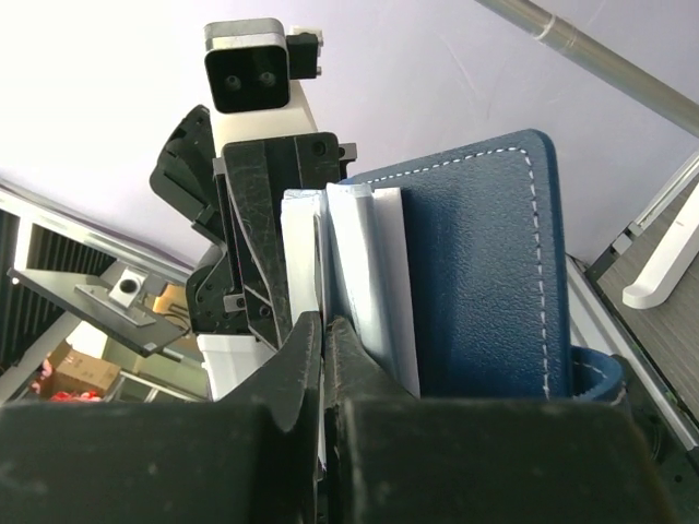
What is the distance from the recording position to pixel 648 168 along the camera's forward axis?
631mm

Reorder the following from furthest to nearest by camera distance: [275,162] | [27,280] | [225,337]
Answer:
[27,280] → [225,337] → [275,162]

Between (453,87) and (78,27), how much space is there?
0.472 meters

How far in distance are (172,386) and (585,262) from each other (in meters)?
3.982

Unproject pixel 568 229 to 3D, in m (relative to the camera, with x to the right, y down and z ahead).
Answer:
(0.313, -0.046, 0.687)

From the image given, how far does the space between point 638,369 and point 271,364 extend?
513 mm

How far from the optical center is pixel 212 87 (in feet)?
0.790

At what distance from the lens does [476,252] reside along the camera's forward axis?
0.123 meters

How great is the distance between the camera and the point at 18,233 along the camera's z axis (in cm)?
322.3

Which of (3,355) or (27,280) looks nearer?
(27,280)

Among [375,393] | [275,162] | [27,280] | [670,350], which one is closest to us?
[375,393]

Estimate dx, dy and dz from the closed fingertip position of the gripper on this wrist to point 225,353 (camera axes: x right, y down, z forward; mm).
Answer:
(-85, 49, 203)

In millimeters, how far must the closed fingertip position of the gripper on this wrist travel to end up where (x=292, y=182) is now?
107

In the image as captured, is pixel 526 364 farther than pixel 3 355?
No

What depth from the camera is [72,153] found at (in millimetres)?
657

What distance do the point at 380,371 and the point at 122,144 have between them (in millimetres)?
666

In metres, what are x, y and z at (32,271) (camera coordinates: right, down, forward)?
(-0.431, 0.013, 0.620)

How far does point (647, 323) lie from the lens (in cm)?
51.2

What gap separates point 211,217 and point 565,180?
51.2 centimetres

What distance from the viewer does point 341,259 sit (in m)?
0.140

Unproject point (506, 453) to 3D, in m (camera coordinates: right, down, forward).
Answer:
(0.011, 0.013, 0.032)

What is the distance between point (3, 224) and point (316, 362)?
372.8 centimetres

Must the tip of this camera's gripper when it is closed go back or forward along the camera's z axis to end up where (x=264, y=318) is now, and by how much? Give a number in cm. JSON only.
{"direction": "forward", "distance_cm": 9.8}

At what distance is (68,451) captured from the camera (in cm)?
3.1

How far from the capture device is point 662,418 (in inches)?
17.38

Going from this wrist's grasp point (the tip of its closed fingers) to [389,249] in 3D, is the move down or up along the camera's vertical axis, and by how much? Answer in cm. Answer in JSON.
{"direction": "up", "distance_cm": 2.3}

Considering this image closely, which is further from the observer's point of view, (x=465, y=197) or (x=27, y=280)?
(x=27, y=280)
